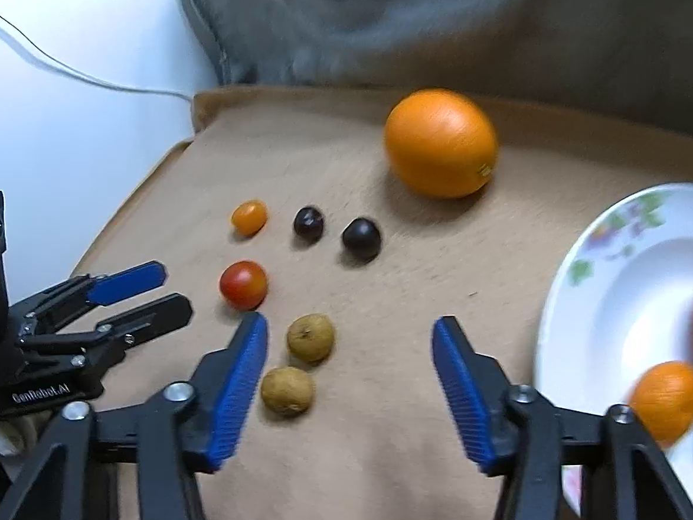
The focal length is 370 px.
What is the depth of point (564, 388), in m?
0.12
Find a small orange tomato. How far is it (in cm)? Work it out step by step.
Pixel: (243, 284)
Endpoints: (227, 267), (261, 302)
Span in pixels = √((261 - 227)² + (302 - 267)²) = 49 px
Real span ≈ 3.2 cm
Distance = focal length × real span / span in pixels = 370 × 3.2 / 49 = 24.2 cm
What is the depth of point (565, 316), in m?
0.13
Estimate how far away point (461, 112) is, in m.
0.19
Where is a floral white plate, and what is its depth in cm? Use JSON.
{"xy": [620, 305], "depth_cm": 13.5}
